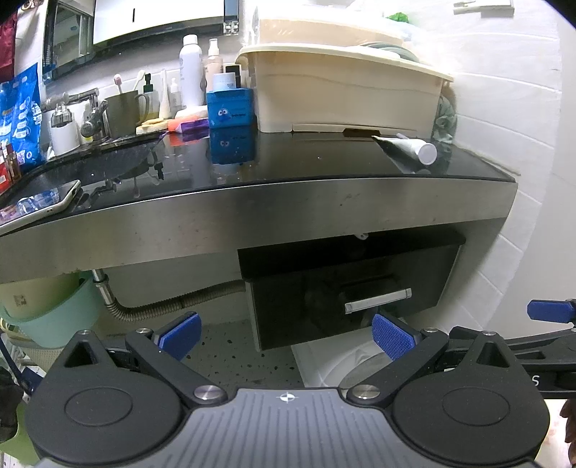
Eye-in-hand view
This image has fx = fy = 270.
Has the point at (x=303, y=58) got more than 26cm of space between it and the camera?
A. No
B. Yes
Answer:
B
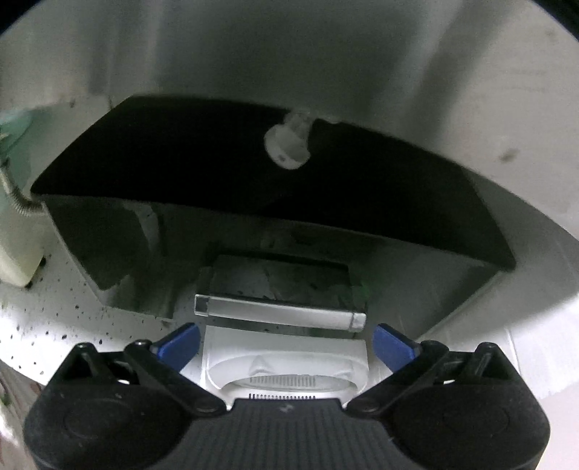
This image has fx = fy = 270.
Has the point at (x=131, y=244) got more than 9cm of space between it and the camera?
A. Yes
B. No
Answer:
A
